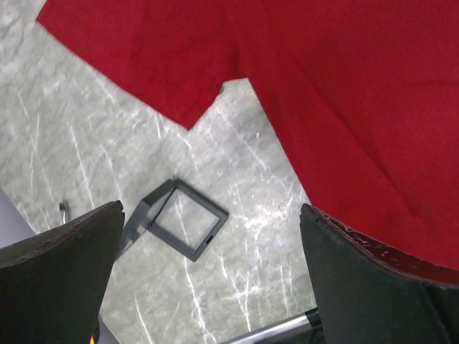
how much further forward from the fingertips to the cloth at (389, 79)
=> 15.2 cm
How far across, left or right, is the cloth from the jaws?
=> 14.9 cm to the right
